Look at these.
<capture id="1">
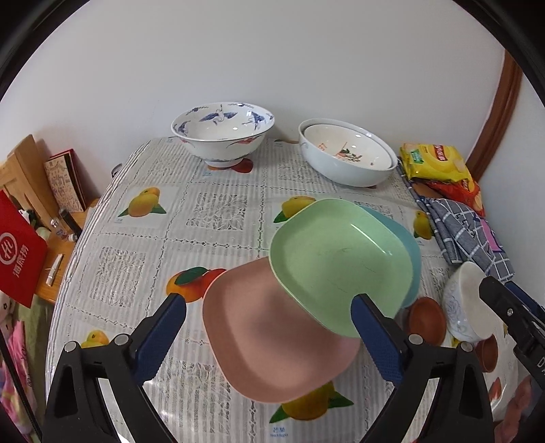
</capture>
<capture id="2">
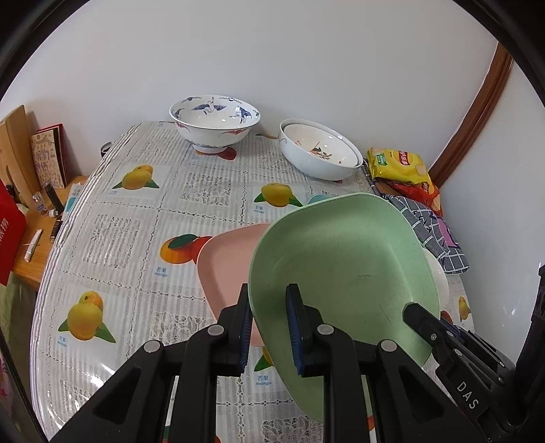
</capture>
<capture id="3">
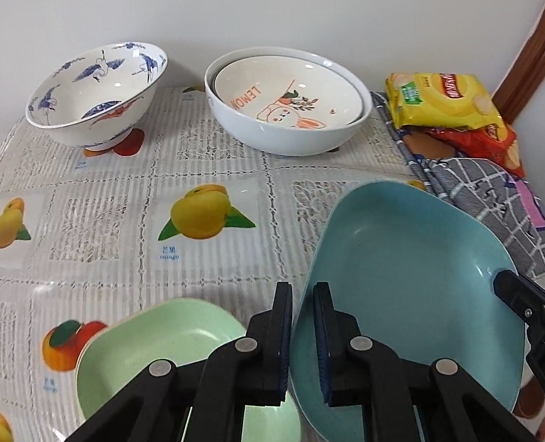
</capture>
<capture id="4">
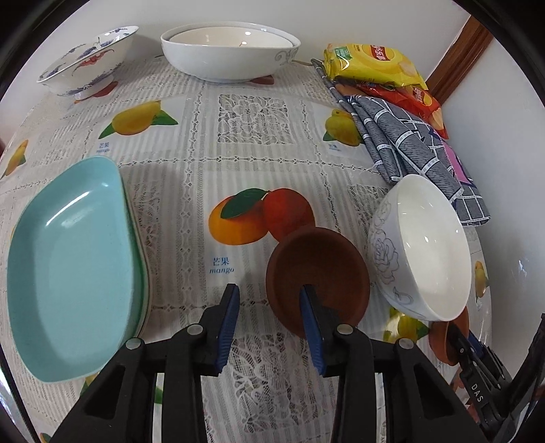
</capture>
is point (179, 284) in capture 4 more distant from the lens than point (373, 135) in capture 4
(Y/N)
N

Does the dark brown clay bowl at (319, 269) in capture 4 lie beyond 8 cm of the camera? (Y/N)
Y

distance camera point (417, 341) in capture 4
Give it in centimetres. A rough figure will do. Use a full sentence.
Seen from the camera, point (417, 341) in capture 4 lies at a depth of 15 cm.

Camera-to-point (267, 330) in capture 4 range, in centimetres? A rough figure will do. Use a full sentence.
Along the camera's viewing axis, point (267, 330) in capture 4 is 13 cm out.

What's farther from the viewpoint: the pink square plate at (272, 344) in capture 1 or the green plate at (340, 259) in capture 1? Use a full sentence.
Of the pair the pink square plate at (272, 344) in capture 1 and the green plate at (340, 259) in capture 1, the one farther out is the green plate.

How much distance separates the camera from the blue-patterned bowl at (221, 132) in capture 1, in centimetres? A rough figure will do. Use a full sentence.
Looking through the camera, the blue-patterned bowl at (221, 132) in capture 1 is about 39 cm away.

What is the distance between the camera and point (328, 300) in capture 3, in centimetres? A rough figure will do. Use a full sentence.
Seen from the camera, point (328, 300) in capture 3 lies at a depth of 10 cm.

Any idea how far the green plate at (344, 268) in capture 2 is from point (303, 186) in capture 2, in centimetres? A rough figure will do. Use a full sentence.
In the real scene, the green plate at (344, 268) in capture 2 and point (303, 186) in capture 2 are separated by 27 cm, point to point.

